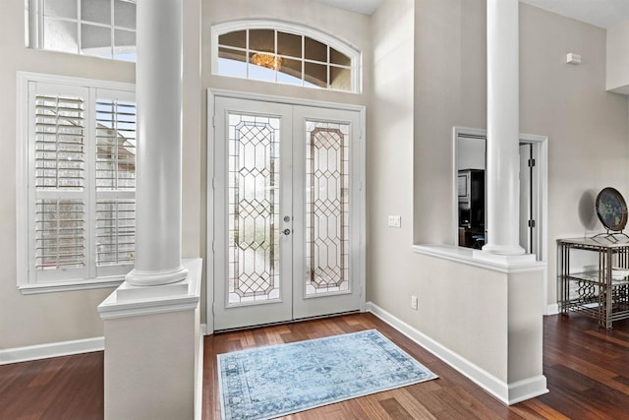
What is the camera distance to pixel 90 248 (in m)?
2.75

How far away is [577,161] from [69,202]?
216 inches

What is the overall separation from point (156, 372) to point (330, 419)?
1.07m

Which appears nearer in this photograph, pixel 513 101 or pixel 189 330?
pixel 189 330

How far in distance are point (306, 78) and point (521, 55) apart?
98.0 inches

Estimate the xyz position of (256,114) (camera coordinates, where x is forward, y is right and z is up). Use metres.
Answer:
(3.31, -0.61, 0.99)

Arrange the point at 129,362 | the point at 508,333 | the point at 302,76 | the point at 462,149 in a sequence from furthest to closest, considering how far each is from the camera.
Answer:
the point at 462,149
the point at 302,76
the point at 508,333
the point at 129,362

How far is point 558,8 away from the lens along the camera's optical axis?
12.1 feet

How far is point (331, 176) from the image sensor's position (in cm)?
364

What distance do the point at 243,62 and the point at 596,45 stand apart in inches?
174

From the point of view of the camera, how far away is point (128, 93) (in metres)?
2.85

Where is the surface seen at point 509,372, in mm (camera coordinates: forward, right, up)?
(2154, 1325, -1101)

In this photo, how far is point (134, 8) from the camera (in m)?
3.04

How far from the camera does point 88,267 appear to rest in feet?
9.05

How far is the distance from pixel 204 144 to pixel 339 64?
1870 millimetres

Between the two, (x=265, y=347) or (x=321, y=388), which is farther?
(x=265, y=347)

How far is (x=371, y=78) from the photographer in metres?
3.80

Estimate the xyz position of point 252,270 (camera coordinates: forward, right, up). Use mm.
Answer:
(3346, -658, -632)

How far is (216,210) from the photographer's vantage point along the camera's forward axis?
3.19 m

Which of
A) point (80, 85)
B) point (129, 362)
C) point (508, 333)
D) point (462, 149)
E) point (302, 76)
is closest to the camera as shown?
point (129, 362)

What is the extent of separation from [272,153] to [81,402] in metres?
2.53

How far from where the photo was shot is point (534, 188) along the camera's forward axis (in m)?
3.80

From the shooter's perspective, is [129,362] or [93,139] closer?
[129,362]
